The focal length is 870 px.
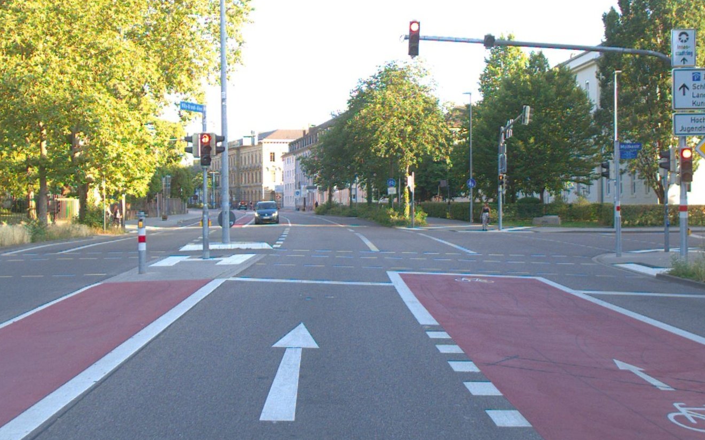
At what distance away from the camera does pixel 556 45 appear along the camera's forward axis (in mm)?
22002

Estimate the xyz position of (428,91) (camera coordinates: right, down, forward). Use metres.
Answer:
(4.90, -7.95, 55.85)

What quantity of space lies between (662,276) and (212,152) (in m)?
11.5

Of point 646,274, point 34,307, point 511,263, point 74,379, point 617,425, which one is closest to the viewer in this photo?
point 617,425

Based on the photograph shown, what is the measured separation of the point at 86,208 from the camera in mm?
49422

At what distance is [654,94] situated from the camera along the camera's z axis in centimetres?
5142

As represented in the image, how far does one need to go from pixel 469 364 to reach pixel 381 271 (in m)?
11.0

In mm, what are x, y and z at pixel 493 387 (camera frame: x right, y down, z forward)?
(1197, 1352, 7389)

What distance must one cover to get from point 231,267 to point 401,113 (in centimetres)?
3566

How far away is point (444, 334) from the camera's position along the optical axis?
1035 cm

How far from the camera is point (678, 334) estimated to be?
10900 mm

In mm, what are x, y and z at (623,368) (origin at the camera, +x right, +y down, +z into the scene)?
(2592, 1347, 8353)

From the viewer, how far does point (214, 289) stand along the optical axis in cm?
1466

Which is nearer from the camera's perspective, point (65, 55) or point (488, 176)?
point (65, 55)

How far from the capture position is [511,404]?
6795mm

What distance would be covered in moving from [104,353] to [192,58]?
43928 mm

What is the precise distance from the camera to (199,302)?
12966 millimetres

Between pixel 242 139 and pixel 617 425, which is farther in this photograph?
pixel 242 139

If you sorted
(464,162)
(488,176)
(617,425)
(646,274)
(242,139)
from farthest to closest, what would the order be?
1. (464,162)
2. (488,176)
3. (242,139)
4. (646,274)
5. (617,425)

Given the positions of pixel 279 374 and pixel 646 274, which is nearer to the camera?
pixel 279 374

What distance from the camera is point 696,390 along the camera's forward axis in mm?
7434

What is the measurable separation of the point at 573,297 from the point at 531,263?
9.20 meters

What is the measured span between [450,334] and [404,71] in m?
53.6
